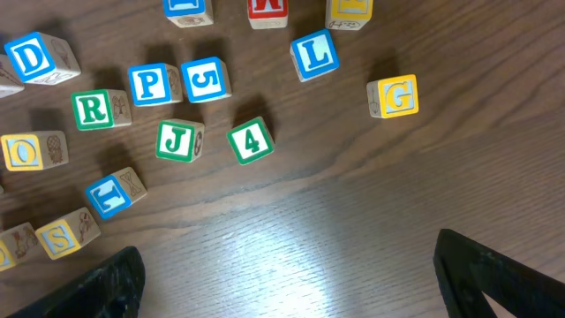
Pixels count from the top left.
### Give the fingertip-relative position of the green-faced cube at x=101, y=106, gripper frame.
left by 14 centimeters, then up by 1 centimeter, then forward by 15 centimeters

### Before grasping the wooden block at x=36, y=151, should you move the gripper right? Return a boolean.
false

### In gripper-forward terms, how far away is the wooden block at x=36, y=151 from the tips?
14 centimeters

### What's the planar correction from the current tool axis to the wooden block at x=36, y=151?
left by 20 centimeters, then down by 2 centimeters

